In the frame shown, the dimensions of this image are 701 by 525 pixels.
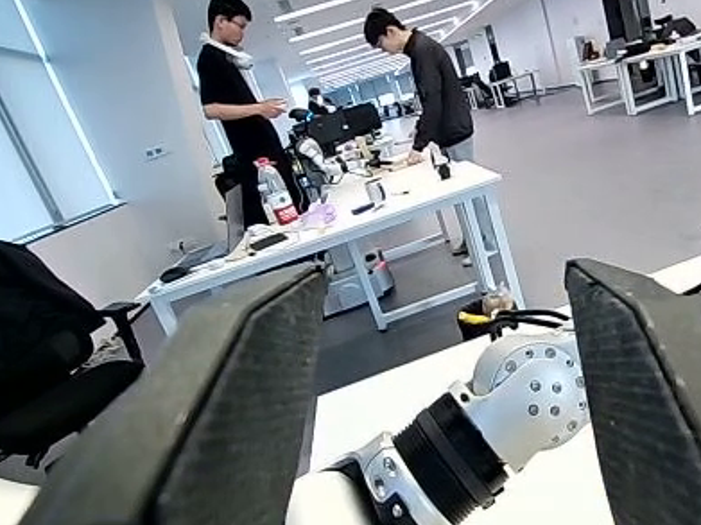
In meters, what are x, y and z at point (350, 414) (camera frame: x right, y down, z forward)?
(0.002, 0.214, 0.781)

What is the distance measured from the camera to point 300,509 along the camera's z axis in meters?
0.272

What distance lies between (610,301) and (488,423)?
21.1cm

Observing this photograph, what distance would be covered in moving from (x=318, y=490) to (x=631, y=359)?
24.4 centimetres

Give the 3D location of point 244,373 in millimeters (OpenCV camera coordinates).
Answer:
(-13, 14, 70)

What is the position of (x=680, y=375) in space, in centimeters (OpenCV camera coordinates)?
(3.6, 1.3, 5.6)

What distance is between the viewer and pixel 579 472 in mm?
506

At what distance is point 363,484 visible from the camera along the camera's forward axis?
0.955ft

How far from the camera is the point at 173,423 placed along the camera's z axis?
62 millimetres

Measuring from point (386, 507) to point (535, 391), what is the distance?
0.094 m

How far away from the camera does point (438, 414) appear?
0.282 m

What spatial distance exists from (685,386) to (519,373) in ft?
0.716

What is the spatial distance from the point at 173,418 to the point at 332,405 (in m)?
0.786

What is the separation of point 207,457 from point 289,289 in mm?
27

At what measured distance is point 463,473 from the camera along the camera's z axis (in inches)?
10.56

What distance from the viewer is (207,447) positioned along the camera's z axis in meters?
0.064

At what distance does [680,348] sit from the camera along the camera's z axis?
59 millimetres

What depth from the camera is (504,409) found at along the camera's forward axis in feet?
0.869
